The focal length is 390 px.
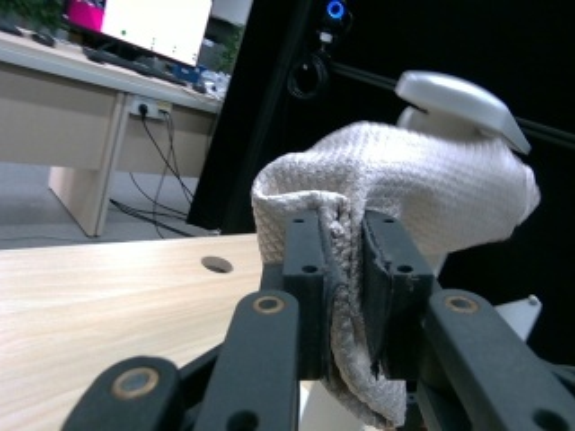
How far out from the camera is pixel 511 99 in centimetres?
113.0

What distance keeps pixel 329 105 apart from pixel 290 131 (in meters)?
0.208

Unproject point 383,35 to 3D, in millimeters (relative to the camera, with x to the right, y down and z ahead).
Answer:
(346, -649, 1380)

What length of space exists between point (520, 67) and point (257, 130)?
38.55 inches

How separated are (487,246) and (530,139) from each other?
343mm

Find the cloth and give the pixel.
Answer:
(405,189)

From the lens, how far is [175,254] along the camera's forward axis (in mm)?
597

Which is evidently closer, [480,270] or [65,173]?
[480,270]

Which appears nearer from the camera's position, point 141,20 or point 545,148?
point 545,148

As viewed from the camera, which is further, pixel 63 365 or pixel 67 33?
pixel 67 33

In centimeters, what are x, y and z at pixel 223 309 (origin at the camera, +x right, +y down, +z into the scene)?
(-8.1, 12.1, 50.4)

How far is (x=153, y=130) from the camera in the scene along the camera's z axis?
67.76 inches

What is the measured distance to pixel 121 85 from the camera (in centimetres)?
154.1

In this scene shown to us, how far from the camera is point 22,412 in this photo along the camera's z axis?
300 millimetres

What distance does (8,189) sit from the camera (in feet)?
6.371

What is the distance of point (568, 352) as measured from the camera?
1.048 metres

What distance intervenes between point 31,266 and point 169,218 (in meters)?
1.734

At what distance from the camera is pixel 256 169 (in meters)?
1.677
